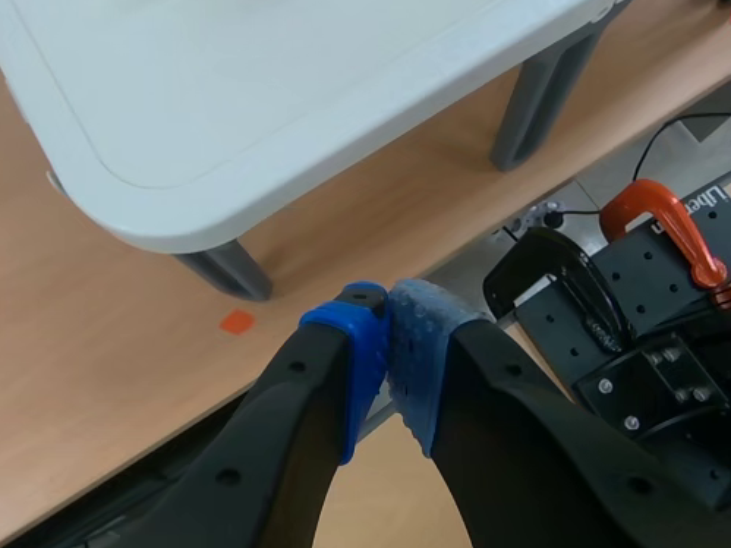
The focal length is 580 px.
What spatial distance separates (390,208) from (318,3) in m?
0.224

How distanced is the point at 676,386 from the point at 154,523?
1.331ft

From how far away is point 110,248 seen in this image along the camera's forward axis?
488mm

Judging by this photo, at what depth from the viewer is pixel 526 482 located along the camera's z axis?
82mm

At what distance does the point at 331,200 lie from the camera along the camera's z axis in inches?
19.15

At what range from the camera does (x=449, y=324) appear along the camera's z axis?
0.110m

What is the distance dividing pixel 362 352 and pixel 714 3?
56.1cm

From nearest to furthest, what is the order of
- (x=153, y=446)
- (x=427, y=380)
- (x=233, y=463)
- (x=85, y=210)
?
(x=233, y=463)
(x=427, y=380)
(x=85, y=210)
(x=153, y=446)

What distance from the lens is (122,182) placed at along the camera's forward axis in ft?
0.851

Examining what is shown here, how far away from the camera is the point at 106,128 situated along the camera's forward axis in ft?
0.868

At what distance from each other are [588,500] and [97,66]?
28.6 centimetres

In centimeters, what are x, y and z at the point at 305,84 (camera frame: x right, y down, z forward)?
(-2.8, -8.8, 26.7)

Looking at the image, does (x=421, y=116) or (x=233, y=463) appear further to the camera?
(x=421, y=116)

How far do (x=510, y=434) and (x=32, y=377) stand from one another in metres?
0.488

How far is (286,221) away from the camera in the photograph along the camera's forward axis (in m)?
0.484

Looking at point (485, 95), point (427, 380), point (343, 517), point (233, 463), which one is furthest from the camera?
point (485, 95)

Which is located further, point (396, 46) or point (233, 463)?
point (396, 46)

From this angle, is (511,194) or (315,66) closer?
(315,66)

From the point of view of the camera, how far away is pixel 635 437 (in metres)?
0.407

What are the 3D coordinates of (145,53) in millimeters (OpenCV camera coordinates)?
(-106, -106, 274)

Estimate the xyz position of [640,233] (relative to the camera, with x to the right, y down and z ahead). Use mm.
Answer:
(212, -31, 454)

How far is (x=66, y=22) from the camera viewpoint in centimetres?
27.9

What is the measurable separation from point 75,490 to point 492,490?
457 mm
